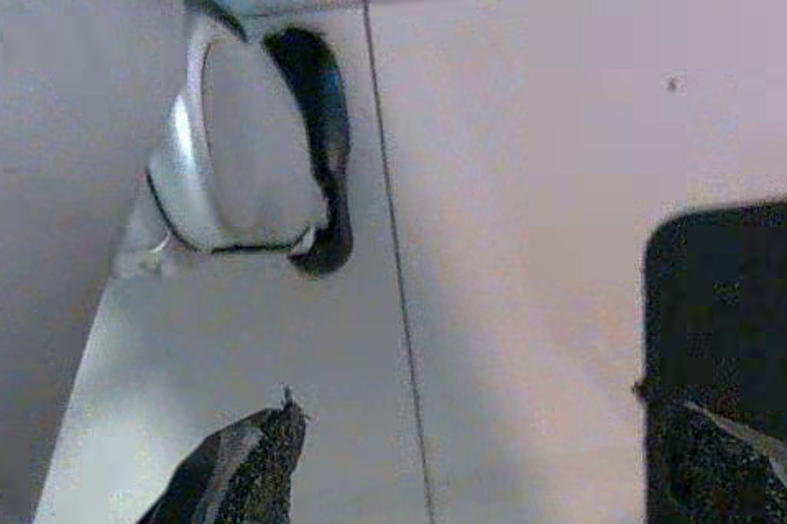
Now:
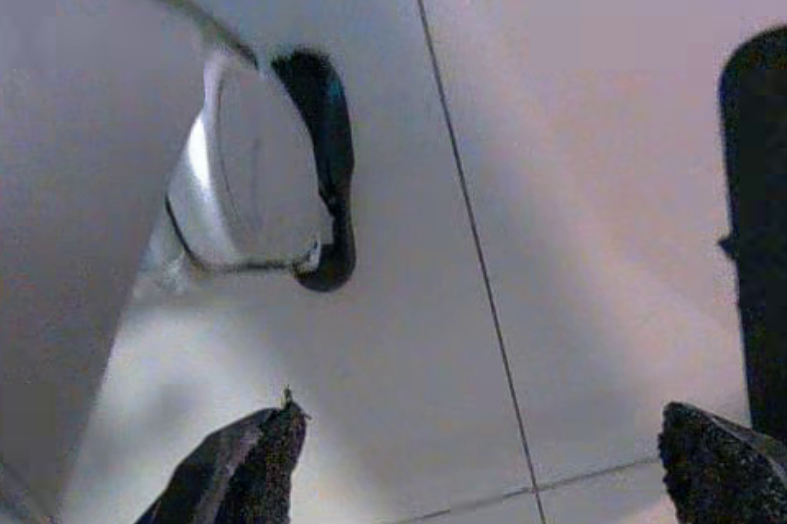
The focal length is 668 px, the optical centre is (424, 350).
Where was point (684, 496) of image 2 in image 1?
on the gripper
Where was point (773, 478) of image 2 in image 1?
on the gripper
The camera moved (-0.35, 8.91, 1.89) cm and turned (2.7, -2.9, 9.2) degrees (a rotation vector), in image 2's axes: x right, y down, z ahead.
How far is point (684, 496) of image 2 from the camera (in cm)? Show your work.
Same point in image 1: it moves with the camera, so can't triangulate
Depth by eye: about 10.7 cm
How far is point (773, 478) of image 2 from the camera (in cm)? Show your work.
Same point in image 1: it moves with the camera, so can't triangulate
Depth by eye: about 8.3 cm
